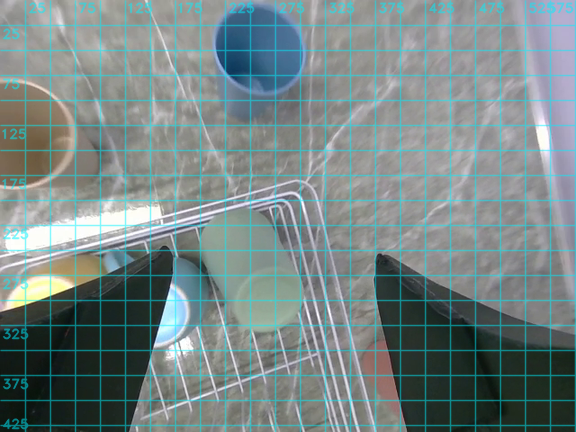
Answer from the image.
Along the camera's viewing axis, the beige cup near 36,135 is 355 mm out.
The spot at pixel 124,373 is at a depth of 107 mm.
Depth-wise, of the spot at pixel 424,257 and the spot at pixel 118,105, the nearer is the spot at pixel 118,105.
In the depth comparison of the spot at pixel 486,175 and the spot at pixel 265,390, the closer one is the spot at pixel 265,390.
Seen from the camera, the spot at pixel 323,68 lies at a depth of 478 mm.
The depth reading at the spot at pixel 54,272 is 290 mm.
